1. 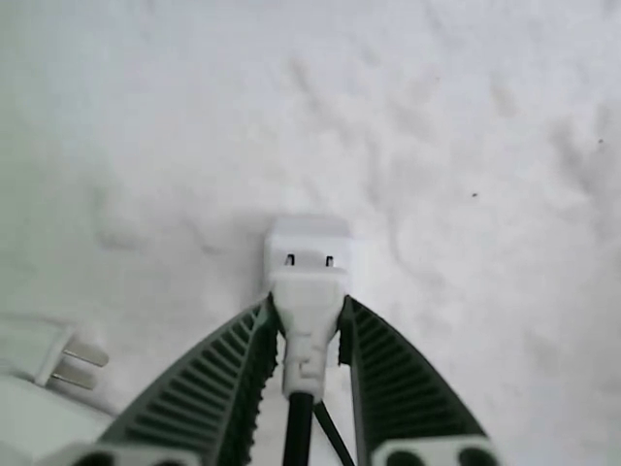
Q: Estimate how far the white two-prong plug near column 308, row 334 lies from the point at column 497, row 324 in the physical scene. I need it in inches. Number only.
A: 3.1
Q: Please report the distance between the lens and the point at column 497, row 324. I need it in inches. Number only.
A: 6.2
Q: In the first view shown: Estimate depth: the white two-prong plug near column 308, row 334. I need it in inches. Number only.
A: 4.6
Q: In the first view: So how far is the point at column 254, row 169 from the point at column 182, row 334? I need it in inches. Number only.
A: 2.7
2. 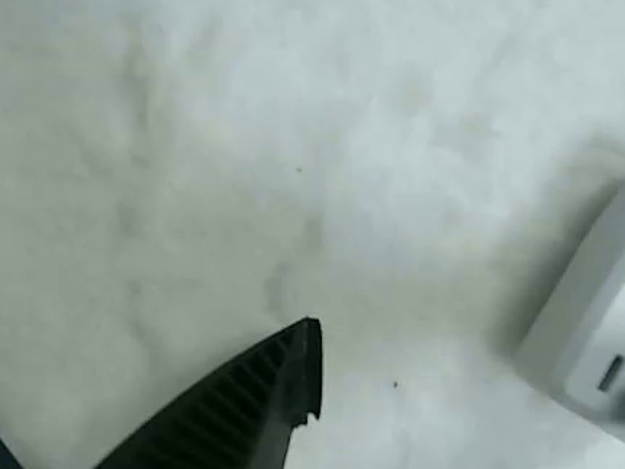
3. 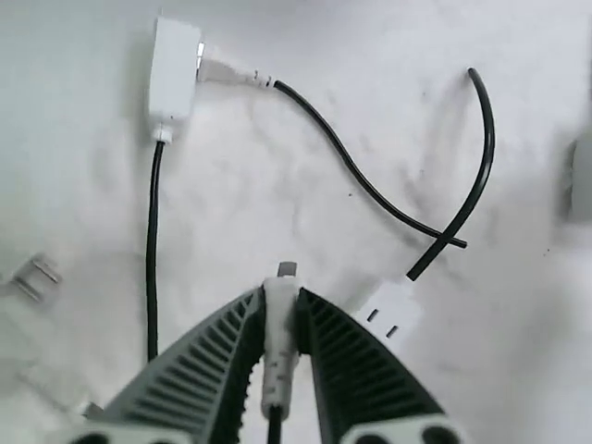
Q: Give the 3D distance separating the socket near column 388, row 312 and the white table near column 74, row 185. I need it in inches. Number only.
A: 6.6
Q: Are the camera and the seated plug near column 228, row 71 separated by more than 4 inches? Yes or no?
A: Yes
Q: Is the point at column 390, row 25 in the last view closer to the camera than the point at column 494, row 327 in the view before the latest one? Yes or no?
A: No
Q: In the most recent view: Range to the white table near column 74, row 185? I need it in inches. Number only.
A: 8.2
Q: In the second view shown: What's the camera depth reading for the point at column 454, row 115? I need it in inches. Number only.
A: 5.2
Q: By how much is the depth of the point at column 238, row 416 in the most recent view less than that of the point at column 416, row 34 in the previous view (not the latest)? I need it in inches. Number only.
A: 1.4
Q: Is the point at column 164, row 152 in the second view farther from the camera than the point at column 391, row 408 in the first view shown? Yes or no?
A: Yes
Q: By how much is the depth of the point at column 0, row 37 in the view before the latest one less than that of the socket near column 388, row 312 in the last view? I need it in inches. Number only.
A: 2.8
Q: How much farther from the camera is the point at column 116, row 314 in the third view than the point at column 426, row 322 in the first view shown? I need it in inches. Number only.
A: 1.8
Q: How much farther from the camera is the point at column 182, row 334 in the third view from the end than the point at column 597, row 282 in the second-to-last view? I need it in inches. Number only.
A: 1.7
